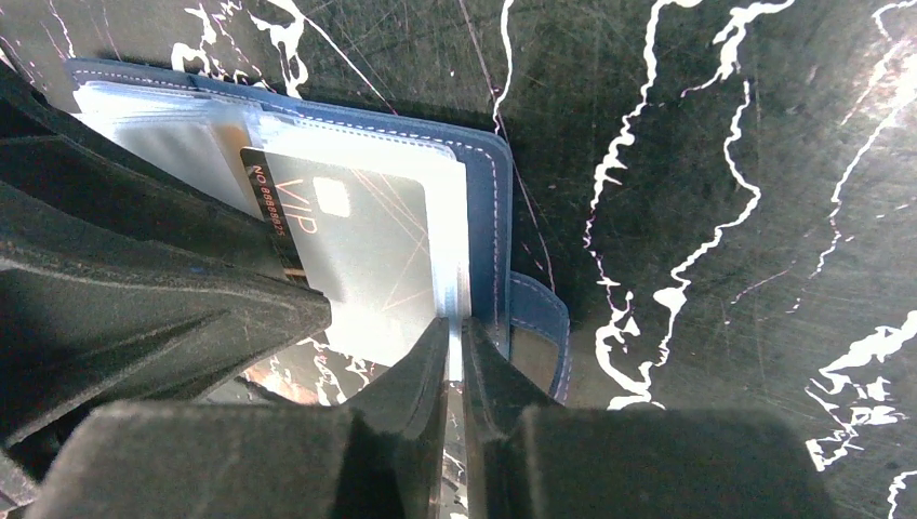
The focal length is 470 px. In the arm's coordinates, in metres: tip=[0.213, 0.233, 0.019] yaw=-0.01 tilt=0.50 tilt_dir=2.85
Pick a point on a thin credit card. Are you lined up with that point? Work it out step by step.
Thin credit card: at (345, 213)
Where the gripper would land: (453, 324)
Error right in the picture ≈ -0.033 m
Error up in the picture ≈ 0.036 m
Picture right, in the arm's axes = (cos(yaw), sin(yaw)) = (cos(-0.01), sin(-0.01)) = (1.000, -0.010)
Picture up, in the arm's axes = (-sin(yaw), cos(yaw)) = (0.010, 1.000)
Move = error right · picture right + error up · picture up = -0.033 · (1.000, -0.010) + 0.036 · (0.010, 1.000) = (-0.033, 0.036) m
New position = tip + move = (0.213, 0.233) + (-0.033, 0.036) = (0.180, 0.269) m
Distance to move = √((-0.033)² + 0.036²) = 0.049 m
Lined up (within 0.02 m)? 0.049 ≥ 0.02, so no
